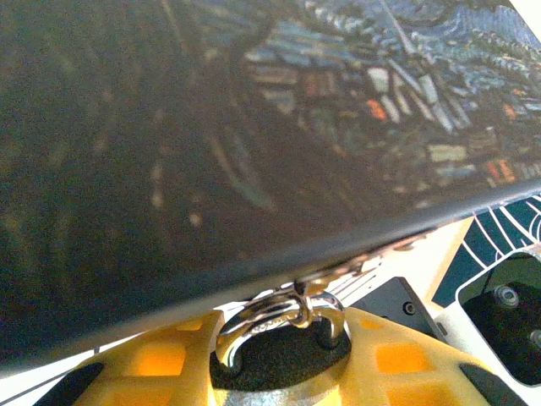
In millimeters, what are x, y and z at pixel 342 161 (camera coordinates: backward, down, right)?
(-71, -9, 16)

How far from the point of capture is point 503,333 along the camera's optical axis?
13.1 cm

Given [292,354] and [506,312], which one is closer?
[292,354]

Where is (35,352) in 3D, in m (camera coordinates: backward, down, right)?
(-0.049, 0.022, -0.035)

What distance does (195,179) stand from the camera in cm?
6.1

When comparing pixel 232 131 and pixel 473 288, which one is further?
pixel 473 288

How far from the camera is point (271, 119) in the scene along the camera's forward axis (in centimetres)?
6.9

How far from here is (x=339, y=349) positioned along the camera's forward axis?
7.0 centimetres

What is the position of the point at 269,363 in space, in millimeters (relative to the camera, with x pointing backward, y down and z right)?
(-67, 32, 0)

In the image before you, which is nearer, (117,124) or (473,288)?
(117,124)

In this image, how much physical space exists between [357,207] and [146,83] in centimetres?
4.8

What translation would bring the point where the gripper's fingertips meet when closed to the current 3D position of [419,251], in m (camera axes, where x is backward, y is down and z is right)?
(-0.521, 0.052, 0.277)

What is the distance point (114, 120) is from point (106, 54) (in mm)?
14

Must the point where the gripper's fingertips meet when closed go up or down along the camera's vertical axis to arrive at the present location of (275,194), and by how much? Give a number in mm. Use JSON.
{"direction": "up", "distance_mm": 36}

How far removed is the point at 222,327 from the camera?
7.6cm

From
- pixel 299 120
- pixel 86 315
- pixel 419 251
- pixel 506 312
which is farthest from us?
pixel 419 251

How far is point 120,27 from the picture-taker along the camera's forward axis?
6.5cm

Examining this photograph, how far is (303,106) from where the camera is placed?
72 millimetres

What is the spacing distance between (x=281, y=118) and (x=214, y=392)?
0.058 metres

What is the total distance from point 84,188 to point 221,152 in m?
0.025

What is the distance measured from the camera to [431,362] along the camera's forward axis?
0.209 feet

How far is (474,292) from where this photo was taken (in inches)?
5.43

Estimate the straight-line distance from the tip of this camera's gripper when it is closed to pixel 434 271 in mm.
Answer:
598

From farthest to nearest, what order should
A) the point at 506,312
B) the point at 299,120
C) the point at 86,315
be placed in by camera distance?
the point at 506,312 → the point at 299,120 → the point at 86,315

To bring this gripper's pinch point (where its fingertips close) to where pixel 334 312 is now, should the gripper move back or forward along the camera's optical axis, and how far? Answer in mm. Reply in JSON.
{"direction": "back", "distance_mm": 20}

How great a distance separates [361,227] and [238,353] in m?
0.035

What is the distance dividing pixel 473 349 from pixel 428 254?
0.492 m
